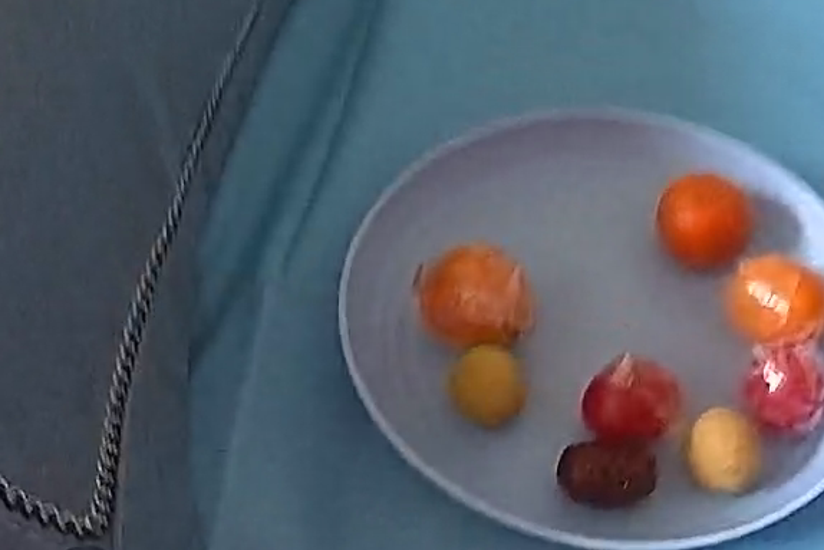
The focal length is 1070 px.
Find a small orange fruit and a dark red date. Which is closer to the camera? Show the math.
Small orange fruit: pixel (707, 213), depth ≈ 39.3 cm
Dark red date: pixel (595, 471), depth ≈ 33.1 cm
Compare the depths: 33.1 < 39.3
Closer: dark red date
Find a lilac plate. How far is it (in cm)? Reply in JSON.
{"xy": [554, 187], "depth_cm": 42.0}
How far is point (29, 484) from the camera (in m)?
0.255
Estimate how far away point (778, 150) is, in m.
0.456
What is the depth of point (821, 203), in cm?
39.7
